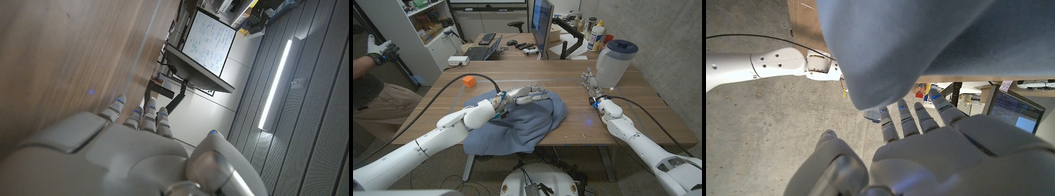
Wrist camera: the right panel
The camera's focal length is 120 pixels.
Next, the distance between pixel (x=876, y=133) and pixel (x=1019, y=112).
1: 0.53 metres
2: 0.91 metres
-> 2
Next, the distance between pixel (x=812, y=100) and pixel (x=763, y=40).
1: 0.37 metres
2: 0.08 metres
3: 0.17 metres
-> 1
Next, the distance between pixel (x=982, y=97) and pixel (x=768, y=90).
1: 0.90 metres
2: 1.47 metres
3: 0.55 metres
-> 2
